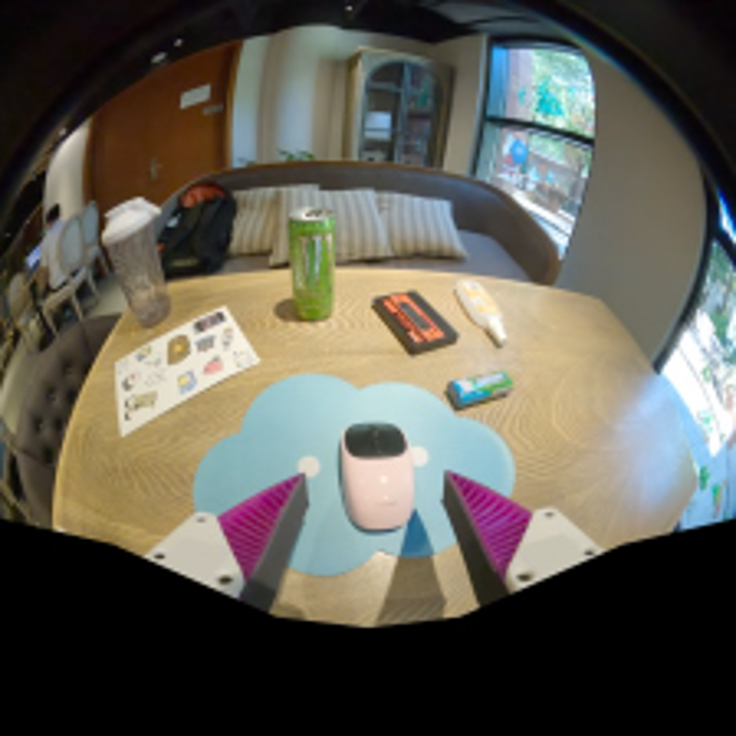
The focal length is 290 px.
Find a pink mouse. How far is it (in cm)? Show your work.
Position in the image: (376, 464)
Endpoints: (343, 476), (412, 476)
Size in pixels = 412 − 343 = 69 px
Physical size ≈ 5.6 cm
Depth = focal length × physical size ÷ size in pixels = 290 × 5.6 ÷ 69 = 23.5 cm
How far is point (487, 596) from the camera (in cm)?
6.5
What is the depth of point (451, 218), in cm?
118.3
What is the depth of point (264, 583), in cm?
7.2
